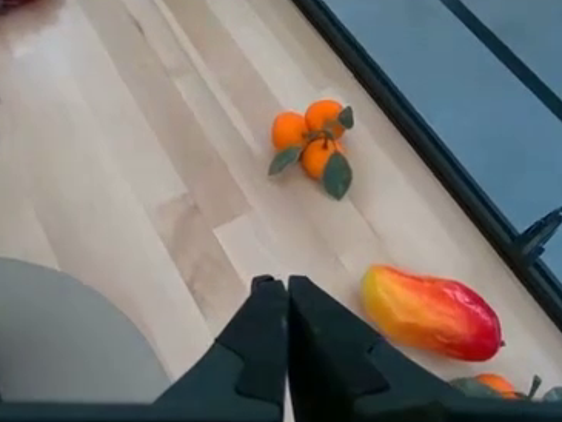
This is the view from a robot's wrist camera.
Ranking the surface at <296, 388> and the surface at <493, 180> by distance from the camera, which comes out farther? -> the surface at <493, 180>
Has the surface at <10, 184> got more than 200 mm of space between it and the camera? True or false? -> true
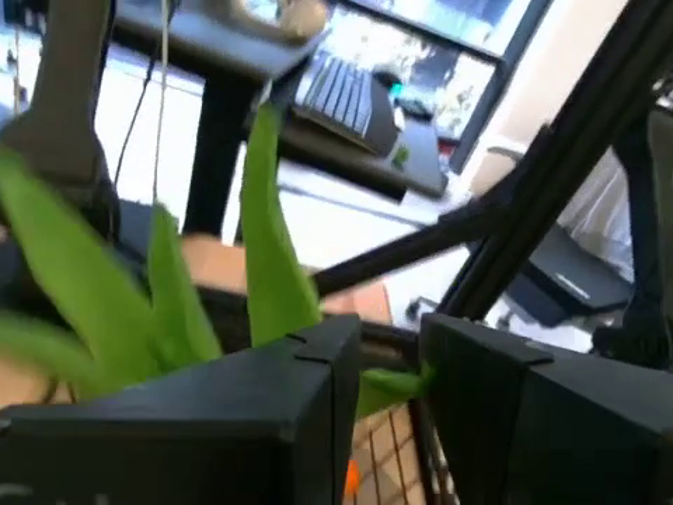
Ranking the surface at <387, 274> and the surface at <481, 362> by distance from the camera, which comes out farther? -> the surface at <387, 274>
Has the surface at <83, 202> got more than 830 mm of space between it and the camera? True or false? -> false
